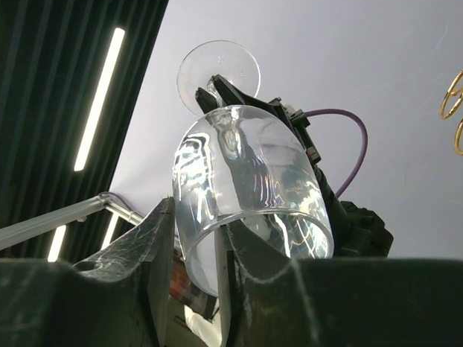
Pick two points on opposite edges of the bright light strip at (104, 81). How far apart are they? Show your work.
True size: about 116.7 cm
Edges: (78, 171), (120, 28)
Apparent size = sqrt((120 - 78)^2 + (171 - 28)^2) = 149 px
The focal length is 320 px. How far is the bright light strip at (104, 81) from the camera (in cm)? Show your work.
Depth = focal length * true size / apparent size = 320 * 116.7 / 149 = 250.6 cm
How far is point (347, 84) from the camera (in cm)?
72.6
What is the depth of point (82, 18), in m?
2.062
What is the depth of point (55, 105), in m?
2.226
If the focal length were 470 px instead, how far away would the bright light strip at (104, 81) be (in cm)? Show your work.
Depth = focal length * true size / apparent size = 470 * 116.7 / 149 = 368.1 cm
